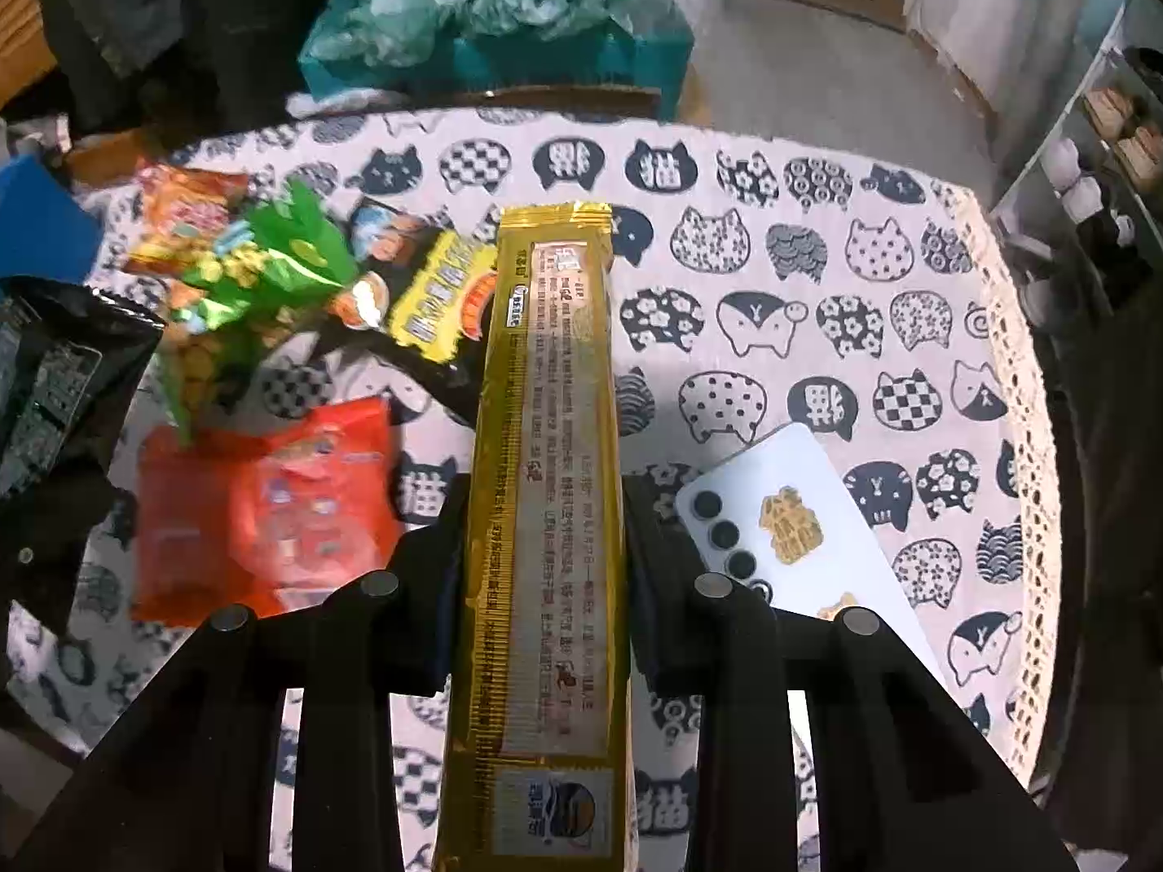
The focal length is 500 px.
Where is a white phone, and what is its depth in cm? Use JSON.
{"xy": [804, 523], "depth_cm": 18.5}
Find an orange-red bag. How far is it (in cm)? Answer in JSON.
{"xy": [265, 515], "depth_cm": 17.3}
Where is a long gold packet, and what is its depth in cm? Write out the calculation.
Pixel: (546, 491)
Edge pixels: (463, 547), (625, 554)
Size in the image = √((625 − 463)² + (554 − 547)²) = 162 px
Physical size ≈ 2.9 cm
Depth = focal length × physical size / size in the image = 500 × 2.9 / 162 = 9.0 cm
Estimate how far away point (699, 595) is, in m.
0.072
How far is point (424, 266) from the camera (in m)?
0.206
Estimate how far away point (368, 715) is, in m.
0.049
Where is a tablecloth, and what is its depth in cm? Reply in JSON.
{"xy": [812, 295], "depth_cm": 23.5}
